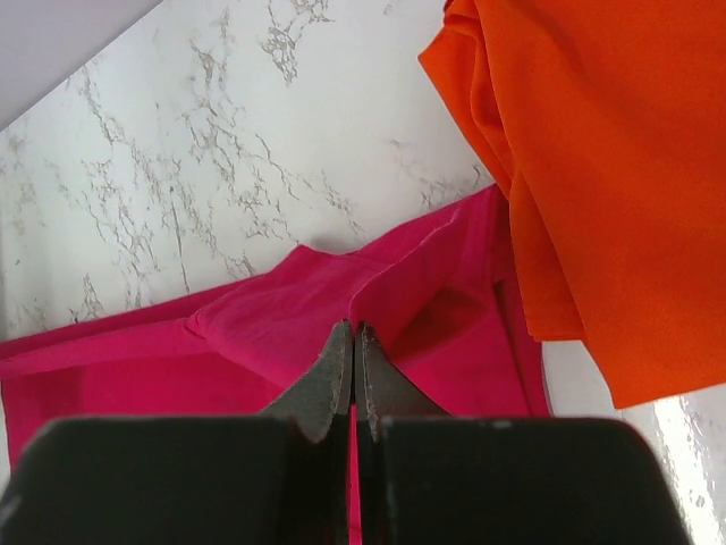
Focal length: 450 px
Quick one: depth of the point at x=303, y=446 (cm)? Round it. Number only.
4
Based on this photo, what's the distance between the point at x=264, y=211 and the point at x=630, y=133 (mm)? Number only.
254
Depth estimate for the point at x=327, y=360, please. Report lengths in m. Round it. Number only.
0.11
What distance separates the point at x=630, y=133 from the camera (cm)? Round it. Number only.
17
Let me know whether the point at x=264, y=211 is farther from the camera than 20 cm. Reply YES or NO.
YES
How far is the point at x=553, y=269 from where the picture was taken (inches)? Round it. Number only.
7
